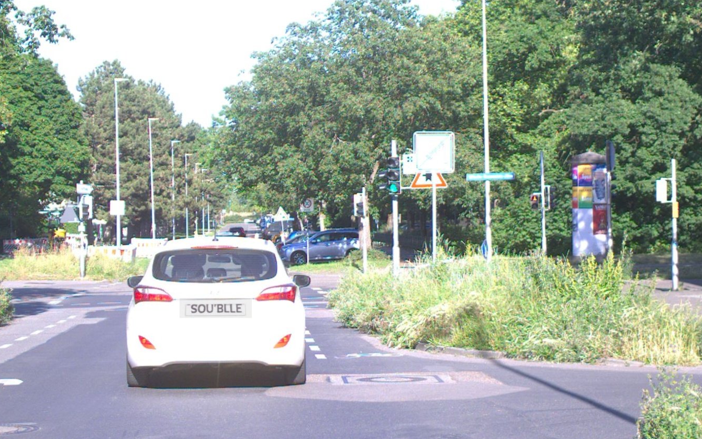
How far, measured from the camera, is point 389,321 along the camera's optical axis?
1091 inches

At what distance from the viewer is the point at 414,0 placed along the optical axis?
75116mm

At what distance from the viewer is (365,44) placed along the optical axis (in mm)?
72583

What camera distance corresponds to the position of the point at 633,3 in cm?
4467

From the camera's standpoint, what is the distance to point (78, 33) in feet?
121

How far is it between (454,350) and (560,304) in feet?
6.19

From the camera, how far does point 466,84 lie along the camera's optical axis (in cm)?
7362

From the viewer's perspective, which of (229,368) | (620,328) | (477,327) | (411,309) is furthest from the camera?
(411,309)

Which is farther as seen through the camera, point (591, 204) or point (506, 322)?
point (591, 204)

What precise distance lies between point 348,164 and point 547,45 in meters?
13.4

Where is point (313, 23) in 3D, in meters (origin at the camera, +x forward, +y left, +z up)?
(76.12, 1.58, 8.22)

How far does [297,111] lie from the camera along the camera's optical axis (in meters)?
73.2

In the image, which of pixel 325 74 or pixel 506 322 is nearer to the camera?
pixel 506 322

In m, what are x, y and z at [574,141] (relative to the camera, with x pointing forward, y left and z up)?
(78.64, -9.72, 3.35)

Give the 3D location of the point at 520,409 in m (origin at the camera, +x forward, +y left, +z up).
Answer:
(15.37, -1.45, -1.62)

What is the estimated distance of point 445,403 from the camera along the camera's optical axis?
16.1m

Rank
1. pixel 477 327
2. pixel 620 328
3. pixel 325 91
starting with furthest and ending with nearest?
pixel 325 91 → pixel 477 327 → pixel 620 328

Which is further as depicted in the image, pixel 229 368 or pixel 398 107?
pixel 398 107

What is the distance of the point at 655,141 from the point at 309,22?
1530 cm

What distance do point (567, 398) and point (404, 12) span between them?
201 feet

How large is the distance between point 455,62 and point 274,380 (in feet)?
183

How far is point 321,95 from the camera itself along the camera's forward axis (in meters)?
74.6

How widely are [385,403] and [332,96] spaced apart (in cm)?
6027
